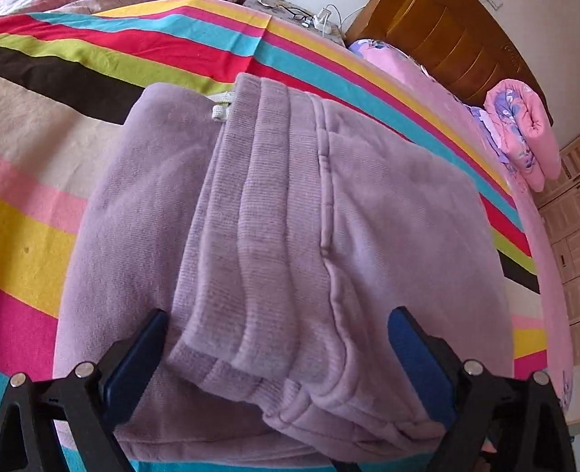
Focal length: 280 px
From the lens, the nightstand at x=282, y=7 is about 960 millimeters away.
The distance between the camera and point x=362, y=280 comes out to 129 millimeters.
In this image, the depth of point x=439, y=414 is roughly 64 millimeters.
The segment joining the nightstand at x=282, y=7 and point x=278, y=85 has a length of 1237 millimeters.
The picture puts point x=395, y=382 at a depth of 111 millimeters.
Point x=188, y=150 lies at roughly 141 millimeters from the camera.
